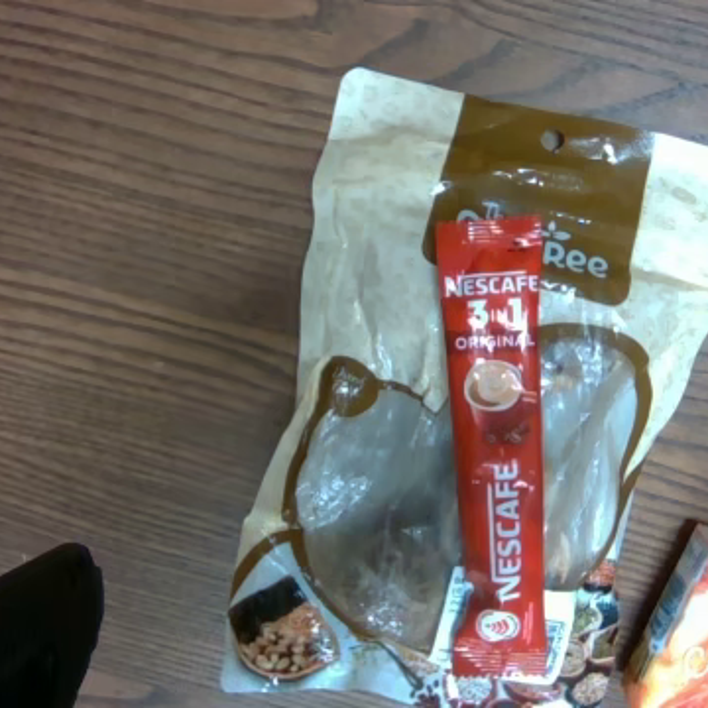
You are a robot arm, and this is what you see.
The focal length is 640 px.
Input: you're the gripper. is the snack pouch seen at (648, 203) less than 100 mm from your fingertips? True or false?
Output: False.
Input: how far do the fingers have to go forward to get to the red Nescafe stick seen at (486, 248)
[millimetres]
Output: About 124 mm.
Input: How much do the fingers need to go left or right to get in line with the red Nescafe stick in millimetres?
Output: 18 mm right to line up with the red Nescafe stick.
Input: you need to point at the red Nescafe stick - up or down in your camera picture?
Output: Up, in its own frame.
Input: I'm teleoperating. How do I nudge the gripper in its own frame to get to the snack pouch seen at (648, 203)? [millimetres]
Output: The TCP reaches the snack pouch seen at (648, 203) after a tool-frame translation of 75 mm right, 23 mm up and 147 mm forward.
